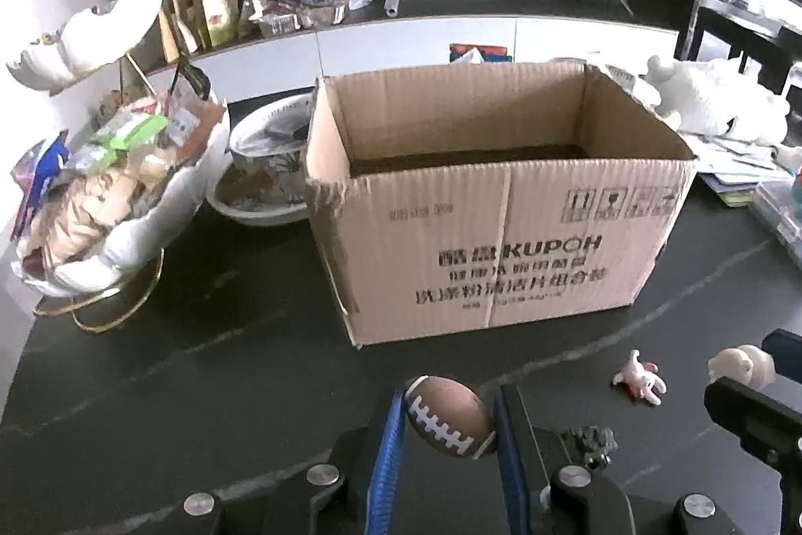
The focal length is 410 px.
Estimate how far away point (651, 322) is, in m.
0.316
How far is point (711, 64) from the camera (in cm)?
41.9
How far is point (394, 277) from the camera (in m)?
0.247
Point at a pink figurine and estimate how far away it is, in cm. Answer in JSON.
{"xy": [638, 377], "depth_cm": 26.9}
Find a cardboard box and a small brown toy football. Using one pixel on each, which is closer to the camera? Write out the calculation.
Cardboard box: pixel (474, 195), depth ≈ 20.6 cm
Small brown toy football: pixel (448, 416), depth ≈ 10.8 cm
Comparison: 10.8 < 20.6
Answer: small brown toy football
